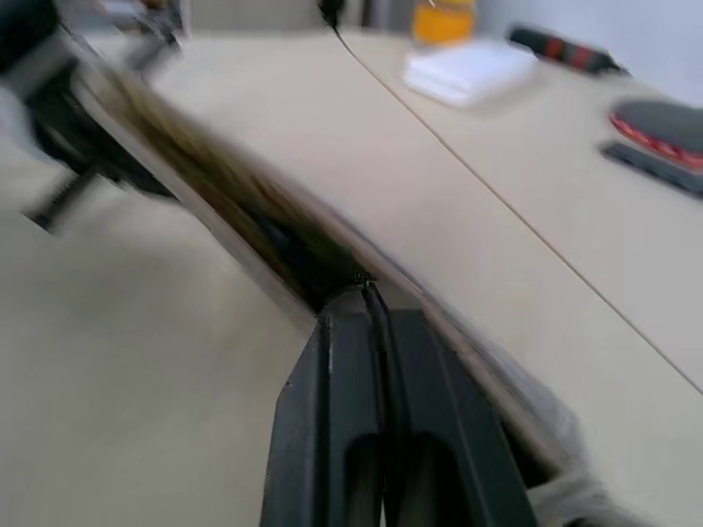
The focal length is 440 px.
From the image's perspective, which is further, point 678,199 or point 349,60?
point 349,60

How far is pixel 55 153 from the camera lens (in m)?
0.205

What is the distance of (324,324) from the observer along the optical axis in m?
0.074

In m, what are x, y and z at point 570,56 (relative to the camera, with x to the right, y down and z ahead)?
(0.332, -0.306, 0.631)

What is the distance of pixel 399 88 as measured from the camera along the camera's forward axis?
495 mm

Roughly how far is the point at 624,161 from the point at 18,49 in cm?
45.2

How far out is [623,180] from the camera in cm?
37.0

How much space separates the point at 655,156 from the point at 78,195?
485mm

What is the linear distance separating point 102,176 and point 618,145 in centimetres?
44.2

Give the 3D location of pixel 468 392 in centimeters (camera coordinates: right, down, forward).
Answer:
(1.8, 1.9, 6.3)

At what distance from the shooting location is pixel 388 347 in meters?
0.069

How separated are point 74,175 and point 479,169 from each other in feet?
0.965

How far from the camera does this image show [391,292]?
0.289 ft

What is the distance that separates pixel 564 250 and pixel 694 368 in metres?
0.099

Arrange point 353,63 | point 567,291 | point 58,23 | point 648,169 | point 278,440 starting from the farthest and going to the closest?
point 353,63 > point 648,169 > point 567,291 > point 58,23 > point 278,440

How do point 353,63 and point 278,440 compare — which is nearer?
point 278,440

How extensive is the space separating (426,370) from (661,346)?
234 millimetres

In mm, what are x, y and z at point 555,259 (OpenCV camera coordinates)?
(138, -2, 283)

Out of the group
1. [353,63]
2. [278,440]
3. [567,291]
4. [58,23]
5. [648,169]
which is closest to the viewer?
[278,440]

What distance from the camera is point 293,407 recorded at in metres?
0.062

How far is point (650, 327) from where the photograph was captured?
0.243 meters

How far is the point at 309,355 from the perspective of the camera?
0.069m
